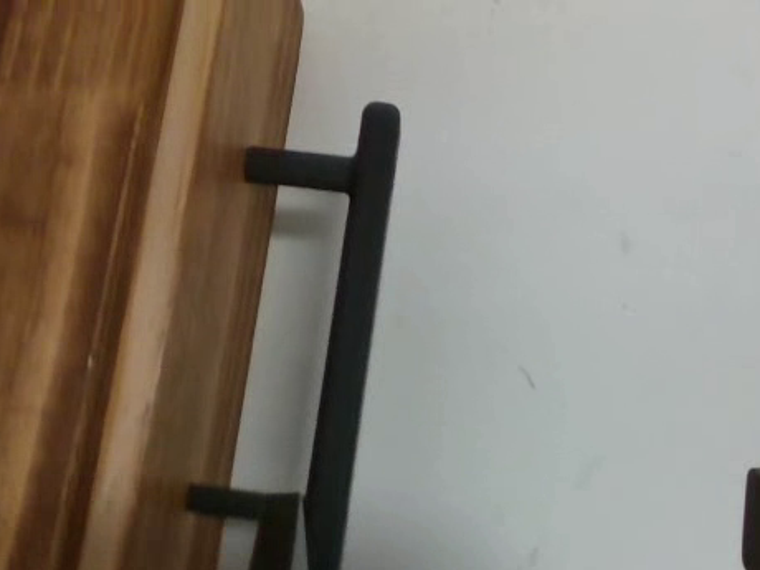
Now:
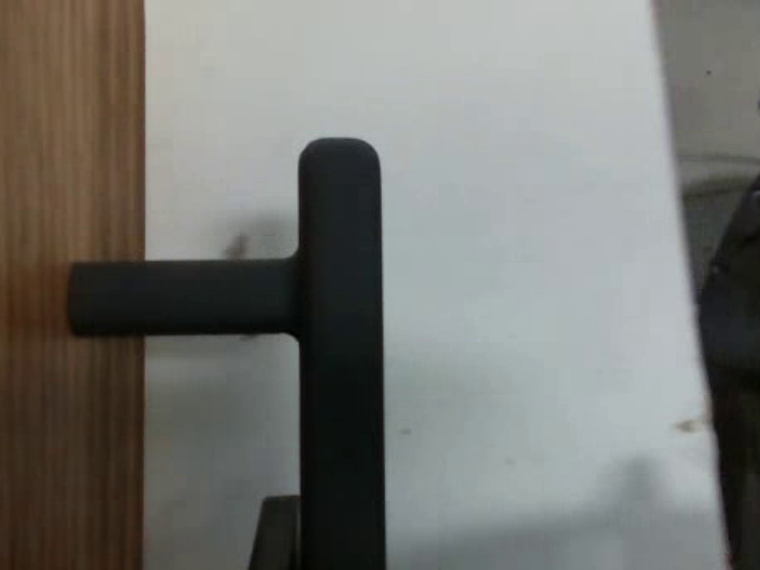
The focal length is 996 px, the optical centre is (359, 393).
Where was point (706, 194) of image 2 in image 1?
out of view
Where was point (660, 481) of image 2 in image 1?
out of view
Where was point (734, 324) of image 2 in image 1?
out of view
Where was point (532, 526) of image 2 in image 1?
out of view
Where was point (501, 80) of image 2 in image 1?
out of view
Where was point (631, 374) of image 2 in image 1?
out of view
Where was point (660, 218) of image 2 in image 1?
out of view
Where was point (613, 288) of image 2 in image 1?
out of view
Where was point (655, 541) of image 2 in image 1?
out of view
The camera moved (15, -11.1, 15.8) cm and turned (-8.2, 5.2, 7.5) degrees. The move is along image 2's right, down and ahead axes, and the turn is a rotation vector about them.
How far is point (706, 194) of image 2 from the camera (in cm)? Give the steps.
In image 1: out of view, so can't triangulate
Depth by eye ≈ 76.6 cm
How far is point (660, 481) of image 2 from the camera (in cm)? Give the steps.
In image 1: out of view, so can't triangulate
Depth by eye ≈ 23.2 cm
